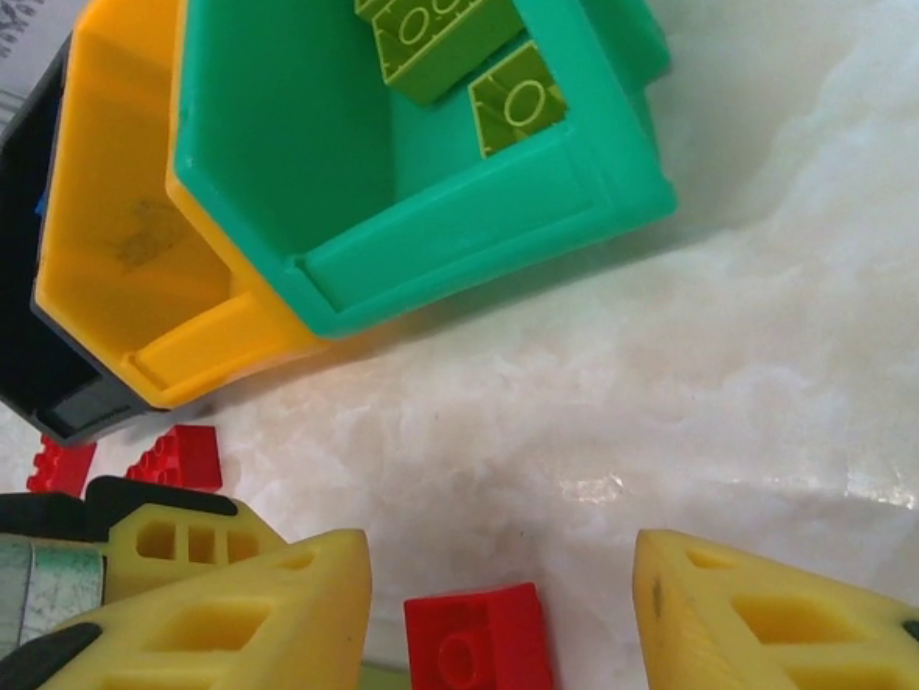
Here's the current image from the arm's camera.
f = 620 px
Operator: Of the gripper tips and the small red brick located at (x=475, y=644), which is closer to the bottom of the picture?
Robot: the small red brick located at (x=475, y=644)
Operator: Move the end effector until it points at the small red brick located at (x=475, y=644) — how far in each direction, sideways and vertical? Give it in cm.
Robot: 0.6 centimetres to the left, 6.3 centimetres down
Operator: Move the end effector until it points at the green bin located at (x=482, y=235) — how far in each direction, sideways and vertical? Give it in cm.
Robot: 0.5 centimetres to the left, 2.6 centimetres up
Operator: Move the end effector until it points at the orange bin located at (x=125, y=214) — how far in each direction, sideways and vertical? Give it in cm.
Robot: 16.6 centimetres to the left, 0.1 centimetres up
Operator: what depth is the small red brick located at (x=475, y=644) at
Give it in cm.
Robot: 15.0 centimetres
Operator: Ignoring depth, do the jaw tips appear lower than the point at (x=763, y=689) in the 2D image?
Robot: no
